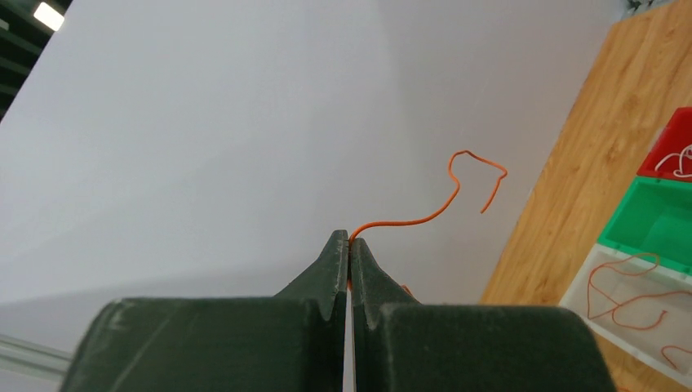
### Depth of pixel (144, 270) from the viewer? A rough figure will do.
Depth: 60 centimeters.

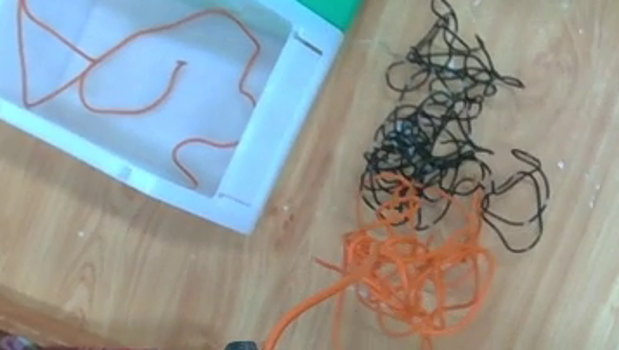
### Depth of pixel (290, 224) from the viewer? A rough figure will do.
Depth: 43 centimeters.

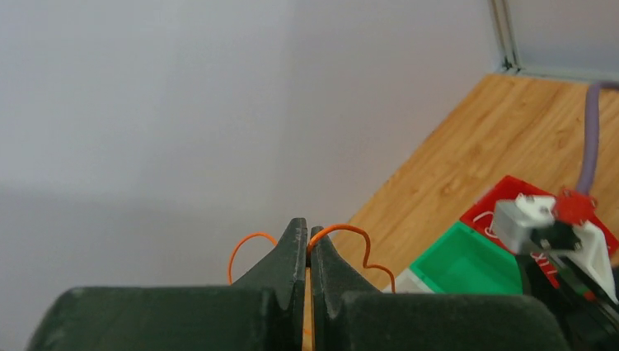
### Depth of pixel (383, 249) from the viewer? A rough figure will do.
Depth: 75 centimeters.

